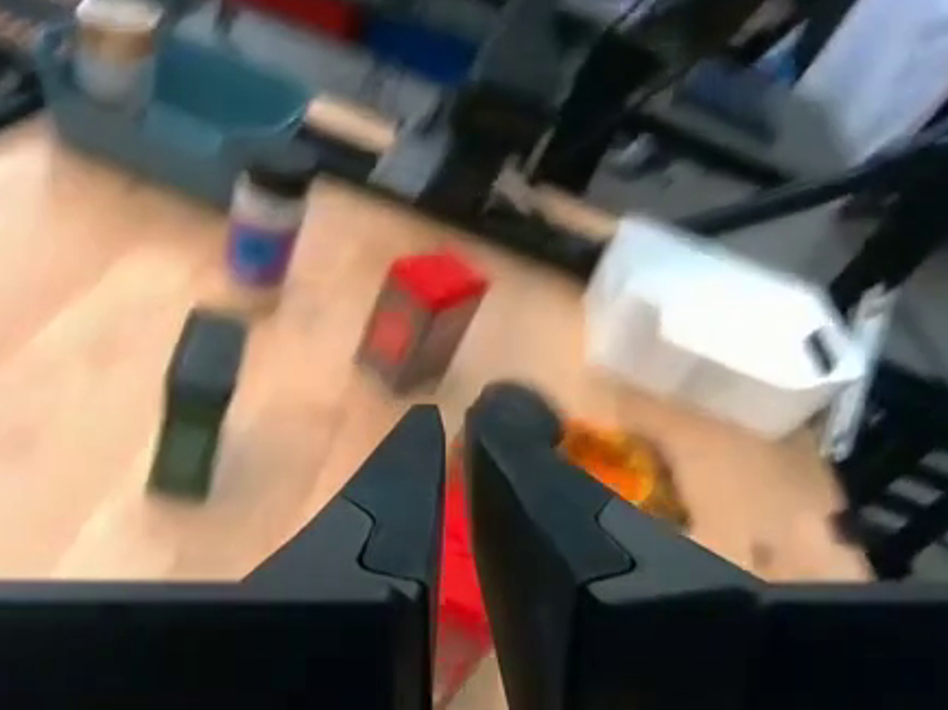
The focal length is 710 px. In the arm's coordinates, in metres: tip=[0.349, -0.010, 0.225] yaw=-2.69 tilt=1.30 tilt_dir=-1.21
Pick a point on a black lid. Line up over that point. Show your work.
Black lid: at (280, 171)
Where the gripper would land: below the picture
Offset right in the picture ~ -0.035 m
Offset up in the picture ~ 0.326 m
Picture right, in the arm's axes = (cos(yaw), sin(yaw)) = (cos(-2.69), sin(-2.69)) = (-0.900, -0.436)
Picture up, in the arm's axes = (-sin(yaw), cos(yaw)) = (0.436, -0.900)
Move = offset right * picture right + offset up * picture up = -0.035 * (-0.900, -0.436) + 0.326 * (0.436, -0.900) = (0.174, -0.278) m
New position = tip + move = (0.349, -0.010) + (0.174, -0.278) = (0.523, -0.288) m
Length of the move = sqrt(0.174**2 + (-0.278)**2) = 0.328 m
Lined up already (within 0.02 m)? 0.328 >= 0.02, so no
